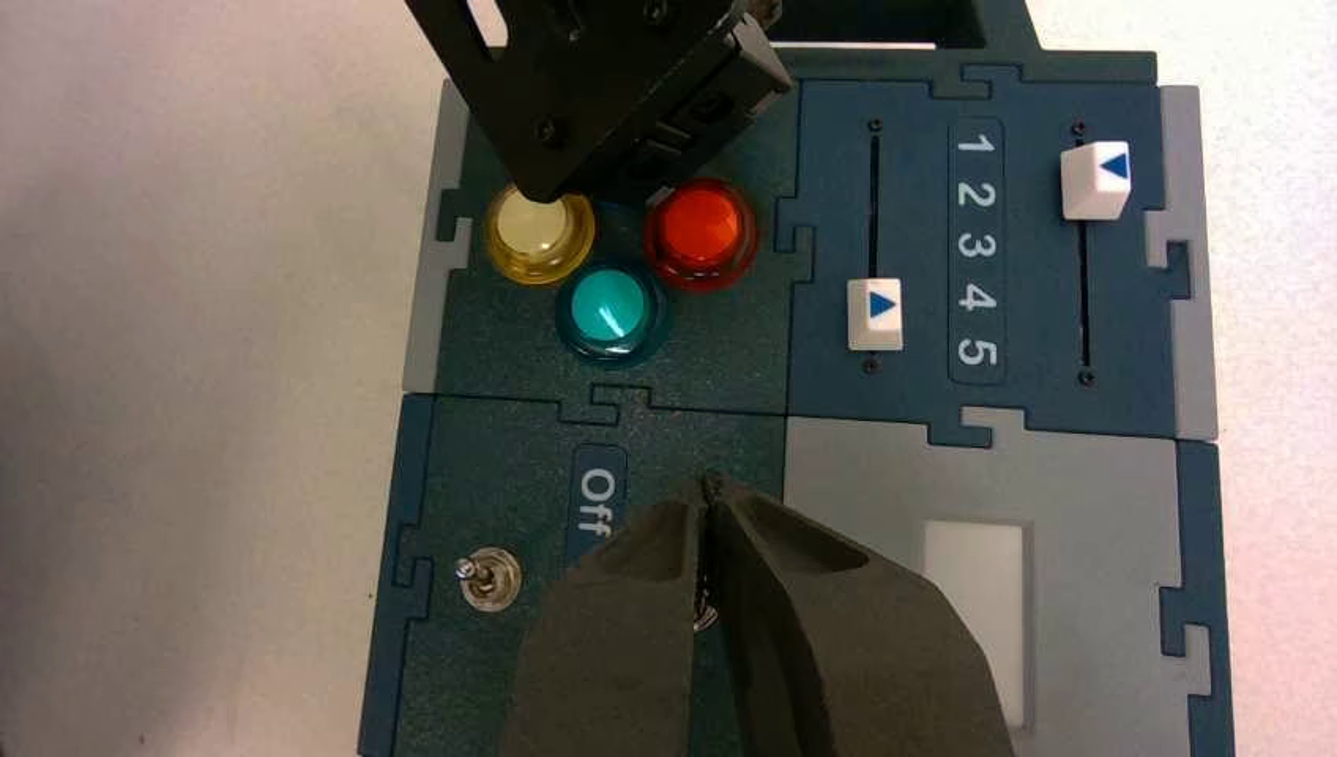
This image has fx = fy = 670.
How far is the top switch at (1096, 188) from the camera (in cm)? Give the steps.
Actual size ≈ 1.9 cm
Endpoints: (1096, 142), (1096, 220)
Apparent size = 220 − 142 = 78 px
Distance from the camera = focal length × actual size ÷ apparent size = 670 × 1.9 ÷ 78 = 16.3 cm
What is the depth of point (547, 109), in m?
0.108
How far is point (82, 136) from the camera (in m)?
0.315
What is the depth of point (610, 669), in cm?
7.0
